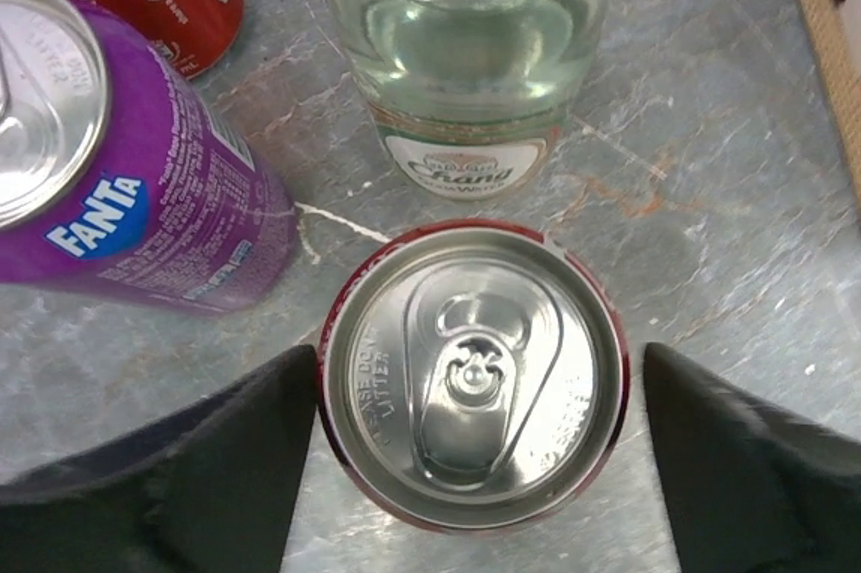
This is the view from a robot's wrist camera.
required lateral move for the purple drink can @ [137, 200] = left
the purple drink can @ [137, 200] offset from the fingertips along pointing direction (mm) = 11
